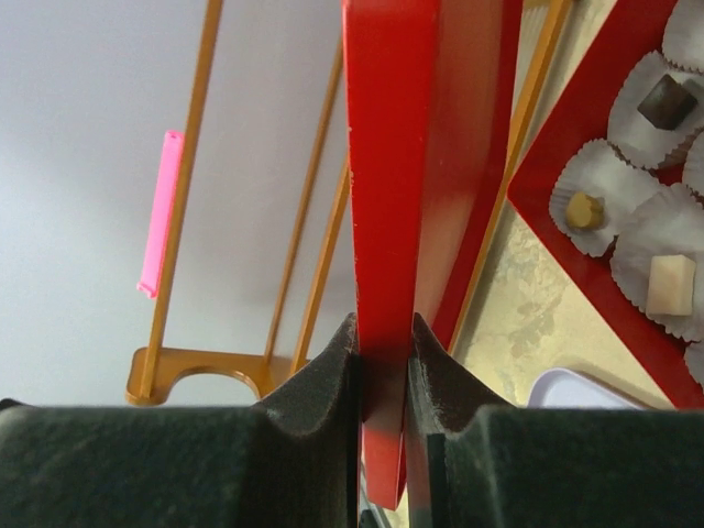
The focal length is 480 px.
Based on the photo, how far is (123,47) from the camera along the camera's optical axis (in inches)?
20.85

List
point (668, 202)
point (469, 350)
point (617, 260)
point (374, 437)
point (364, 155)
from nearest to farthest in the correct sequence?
point (364, 155), point (374, 437), point (668, 202), point (617, 260), point (469, 350)

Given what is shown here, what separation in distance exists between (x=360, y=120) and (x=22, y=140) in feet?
1.951

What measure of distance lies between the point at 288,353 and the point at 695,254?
468 mm

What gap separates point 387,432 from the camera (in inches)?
4.64

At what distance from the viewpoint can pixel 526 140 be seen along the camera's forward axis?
16.86 inches

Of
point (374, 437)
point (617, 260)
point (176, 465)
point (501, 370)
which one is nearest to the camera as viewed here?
point (176, 465)

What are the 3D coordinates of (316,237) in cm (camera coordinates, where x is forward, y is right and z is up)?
(61.7, -4.4, 3.4)

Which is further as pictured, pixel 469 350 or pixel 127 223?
pixel 127 223

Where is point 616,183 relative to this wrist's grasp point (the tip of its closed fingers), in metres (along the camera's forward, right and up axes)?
(0.172, 0.175, 0.075)

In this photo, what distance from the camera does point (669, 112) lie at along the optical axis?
28.3 cm

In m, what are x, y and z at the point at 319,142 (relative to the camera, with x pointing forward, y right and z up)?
(0.558, -0.036, 0.140)

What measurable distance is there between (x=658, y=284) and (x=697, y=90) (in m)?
0.120

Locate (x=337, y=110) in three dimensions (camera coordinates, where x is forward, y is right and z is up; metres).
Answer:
(0.555, -0.016, 0.176)

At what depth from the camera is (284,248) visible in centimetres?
65.7

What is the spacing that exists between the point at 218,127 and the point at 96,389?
0.385 m

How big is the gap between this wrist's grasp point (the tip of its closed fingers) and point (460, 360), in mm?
361

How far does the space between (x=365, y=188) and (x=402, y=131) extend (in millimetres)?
12

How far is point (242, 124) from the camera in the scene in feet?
1.933

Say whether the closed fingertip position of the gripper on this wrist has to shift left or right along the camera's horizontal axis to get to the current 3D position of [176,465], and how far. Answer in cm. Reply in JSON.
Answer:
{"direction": "left", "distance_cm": 2.2}

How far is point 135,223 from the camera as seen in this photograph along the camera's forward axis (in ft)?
1.959

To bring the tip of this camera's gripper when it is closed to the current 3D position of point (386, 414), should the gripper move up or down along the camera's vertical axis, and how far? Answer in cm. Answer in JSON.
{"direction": "down", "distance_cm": 1.8}

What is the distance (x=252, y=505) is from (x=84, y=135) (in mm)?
613

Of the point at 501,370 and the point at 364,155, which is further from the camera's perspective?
the point at 501,370

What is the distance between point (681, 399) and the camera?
21.8cm

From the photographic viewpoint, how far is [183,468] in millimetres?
32
